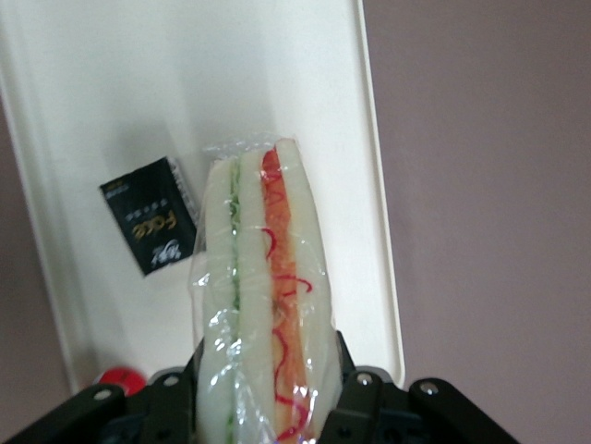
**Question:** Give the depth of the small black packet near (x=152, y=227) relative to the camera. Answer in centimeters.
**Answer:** About 25.4 cm

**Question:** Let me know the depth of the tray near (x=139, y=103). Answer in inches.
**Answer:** About 10.6 in

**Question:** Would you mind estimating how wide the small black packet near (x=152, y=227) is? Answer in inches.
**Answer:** About 2.1 in

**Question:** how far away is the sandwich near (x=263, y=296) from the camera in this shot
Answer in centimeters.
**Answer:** About 13.1 cm

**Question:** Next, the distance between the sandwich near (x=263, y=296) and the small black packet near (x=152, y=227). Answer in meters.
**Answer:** About 0.155 m

